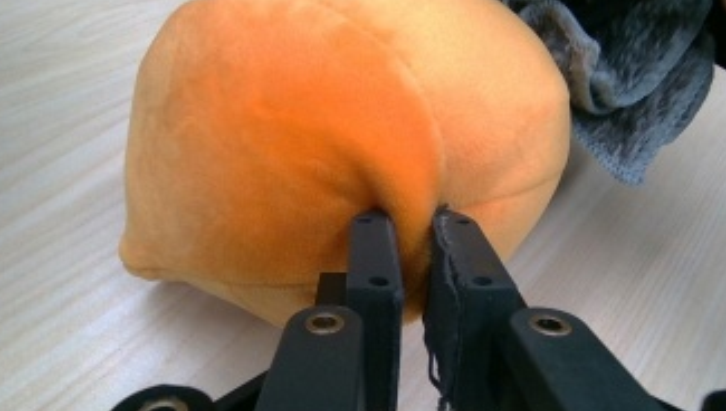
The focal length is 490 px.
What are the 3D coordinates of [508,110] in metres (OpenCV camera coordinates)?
(0.031, -0.020, 0.104)

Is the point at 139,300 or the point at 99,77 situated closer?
the point at 139,300

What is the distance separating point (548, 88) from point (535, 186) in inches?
0.92

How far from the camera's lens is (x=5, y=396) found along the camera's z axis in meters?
0.144

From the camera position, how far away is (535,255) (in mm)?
212

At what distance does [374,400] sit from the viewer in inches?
3.20

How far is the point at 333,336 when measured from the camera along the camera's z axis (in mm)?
68

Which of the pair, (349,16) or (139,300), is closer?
(349,16)

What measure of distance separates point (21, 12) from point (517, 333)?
0.962ft

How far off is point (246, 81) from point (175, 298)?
0.107m

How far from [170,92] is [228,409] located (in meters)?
0.065

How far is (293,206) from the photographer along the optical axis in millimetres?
98

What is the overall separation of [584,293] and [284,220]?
0.157 m

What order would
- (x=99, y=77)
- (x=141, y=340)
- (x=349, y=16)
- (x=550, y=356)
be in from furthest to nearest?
1. (x=99, y=77)
2. (x=141, y=340)
3. (x=349, y=16)
4. (x=550, y=356)

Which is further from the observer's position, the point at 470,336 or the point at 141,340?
the point at 141,340

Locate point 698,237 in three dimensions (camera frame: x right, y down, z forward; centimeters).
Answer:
(16.7, 1.6, 23.7)

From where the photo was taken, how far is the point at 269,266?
0.103 meters

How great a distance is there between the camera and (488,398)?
78mm

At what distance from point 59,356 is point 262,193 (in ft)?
0.357

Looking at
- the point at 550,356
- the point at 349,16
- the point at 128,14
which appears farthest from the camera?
the point at 128,14

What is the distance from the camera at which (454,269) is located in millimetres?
80

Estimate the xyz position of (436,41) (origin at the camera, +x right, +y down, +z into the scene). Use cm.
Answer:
(1.5, -3.3, 9.8)

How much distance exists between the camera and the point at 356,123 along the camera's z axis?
9.2 cm
